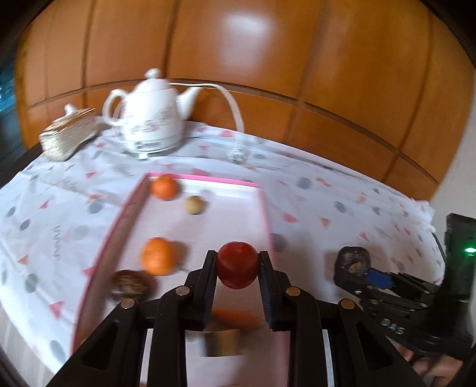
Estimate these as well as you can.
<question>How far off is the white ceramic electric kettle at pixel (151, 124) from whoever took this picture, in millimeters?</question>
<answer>312 mm.</answer>
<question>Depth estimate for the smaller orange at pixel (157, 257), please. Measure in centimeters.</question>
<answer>16.1 cm.</answer>
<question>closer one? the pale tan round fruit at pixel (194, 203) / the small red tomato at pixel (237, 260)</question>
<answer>The small red tomato.</answer>
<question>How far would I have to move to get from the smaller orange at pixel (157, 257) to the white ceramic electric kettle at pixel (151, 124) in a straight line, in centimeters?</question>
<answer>28.0 cm.</answer>
